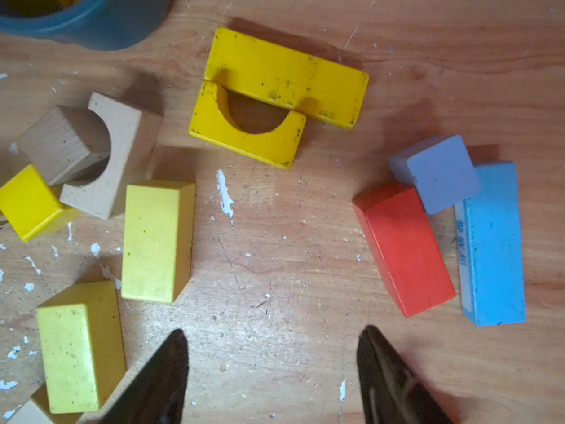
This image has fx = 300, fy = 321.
Query: Would swinging the camera left bring the blue bin located at (119,15) closer to the middle of the image?
[A] yes
[B] no
Result: A
Query: To slide the short yellow block located at (38,215) toward the yellow arch block located at (271,147), which way should I push it, right or left, from the camera's view?
[A] right
[B] left
Result: A
Query: If you listed the objects in the order a Hebrew reader scans a line, which comes last, the yellow arch block located at (271,147) or the short yellow block located at (38,215)?
[A] the yellow arch block
[B] the short yellow block
Result: B
Query: Which has less clearance from the photo's top edge, the yellow arch block located at (271,147) or the short yellow block located at (38,215)?
[A] the short yellow block
[B] the yellow arch block
Result: B
